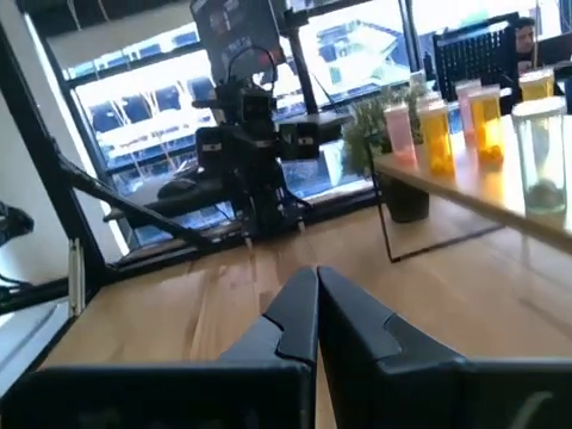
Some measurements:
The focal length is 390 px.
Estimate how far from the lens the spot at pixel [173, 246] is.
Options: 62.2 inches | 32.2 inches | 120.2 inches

32.2 inches

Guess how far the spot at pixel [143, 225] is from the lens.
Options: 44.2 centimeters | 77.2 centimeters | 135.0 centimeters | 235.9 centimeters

77.2 centimeters

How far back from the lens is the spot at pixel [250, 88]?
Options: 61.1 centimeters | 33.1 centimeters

61.1 centimeters

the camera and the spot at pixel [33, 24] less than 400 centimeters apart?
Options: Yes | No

Yes

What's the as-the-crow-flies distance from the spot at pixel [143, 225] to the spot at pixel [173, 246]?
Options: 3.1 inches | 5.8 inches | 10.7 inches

3.1 inches

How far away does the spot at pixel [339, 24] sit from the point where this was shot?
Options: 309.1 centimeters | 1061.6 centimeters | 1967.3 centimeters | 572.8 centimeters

309.1 centimeters

